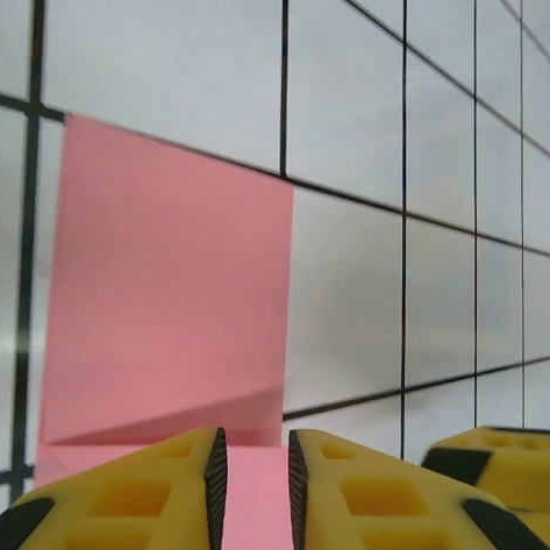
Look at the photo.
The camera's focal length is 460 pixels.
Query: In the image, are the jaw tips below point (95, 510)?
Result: No.
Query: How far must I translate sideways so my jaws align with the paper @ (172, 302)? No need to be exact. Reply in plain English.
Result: Measured left/right from the fingertips, the paper @ (172, 302) sits 3 cm to the left.
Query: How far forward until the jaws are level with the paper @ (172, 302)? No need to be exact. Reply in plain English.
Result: The approach-axis offset between the TCP and the paper @ (172, 302) is 7 cm.
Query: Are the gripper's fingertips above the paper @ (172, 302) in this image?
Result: No.
